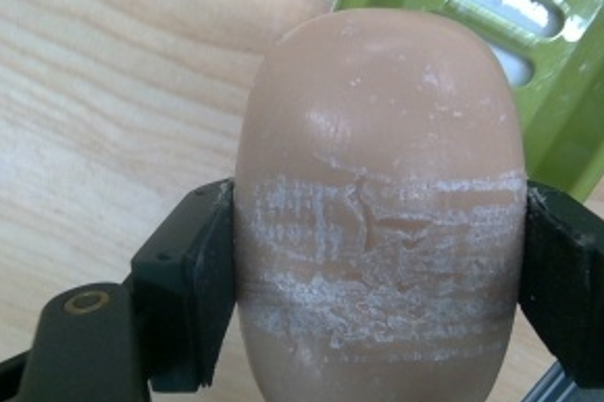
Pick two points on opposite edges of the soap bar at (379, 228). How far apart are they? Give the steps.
True size: about 5.4 cm
Opposite edges: (236, 228), (523, 228)
Size in the image = 523 - 236 = 287 px
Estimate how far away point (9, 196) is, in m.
0.18
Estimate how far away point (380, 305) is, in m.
0.08
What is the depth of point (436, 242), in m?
0.08
